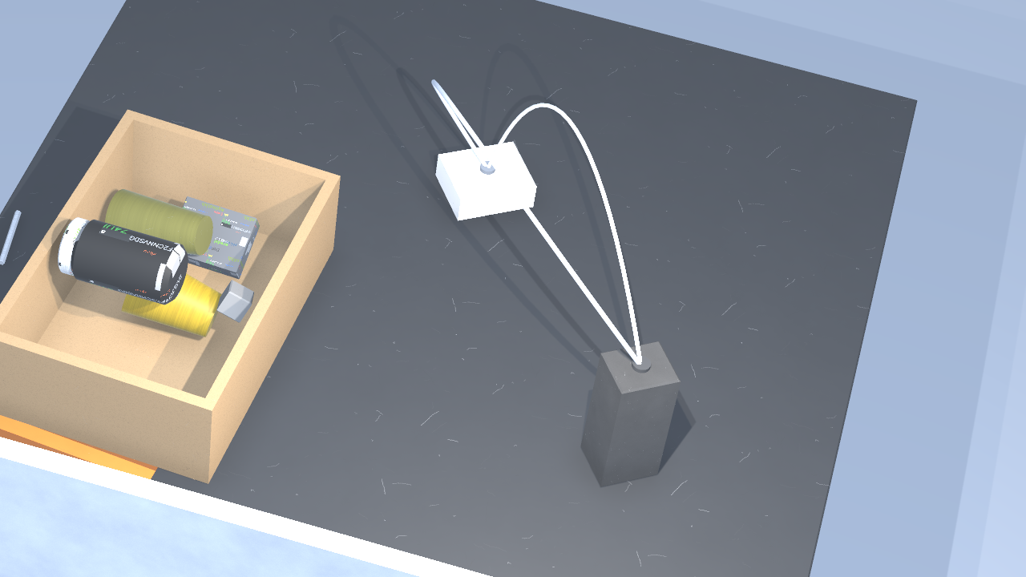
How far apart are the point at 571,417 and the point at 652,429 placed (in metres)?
0.138

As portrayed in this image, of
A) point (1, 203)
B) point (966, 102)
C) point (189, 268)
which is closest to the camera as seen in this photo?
point (189, 268)

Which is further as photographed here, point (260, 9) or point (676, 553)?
point (260, 9)

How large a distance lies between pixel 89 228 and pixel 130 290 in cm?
8.0

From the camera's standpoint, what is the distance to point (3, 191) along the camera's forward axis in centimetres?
385.7

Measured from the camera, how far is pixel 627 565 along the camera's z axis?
2.714 metres

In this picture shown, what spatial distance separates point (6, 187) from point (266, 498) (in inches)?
51.47

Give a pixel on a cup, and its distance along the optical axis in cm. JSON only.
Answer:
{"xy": [161, 220], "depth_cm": 287.6}

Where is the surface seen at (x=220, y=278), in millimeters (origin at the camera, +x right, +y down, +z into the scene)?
(-334, -11, 2923)

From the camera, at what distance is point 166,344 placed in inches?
111.98

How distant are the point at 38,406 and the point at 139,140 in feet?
1.227

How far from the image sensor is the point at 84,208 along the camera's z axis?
284.0 centimetres

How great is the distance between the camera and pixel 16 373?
2.694 m

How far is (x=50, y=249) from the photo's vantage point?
108.98 inches

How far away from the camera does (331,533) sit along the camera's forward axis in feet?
6.899

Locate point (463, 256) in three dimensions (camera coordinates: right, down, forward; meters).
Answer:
(-0.058, -0.037, 2.998)

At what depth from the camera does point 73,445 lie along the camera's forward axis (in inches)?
107.69

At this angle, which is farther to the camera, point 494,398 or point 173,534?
point 494,398
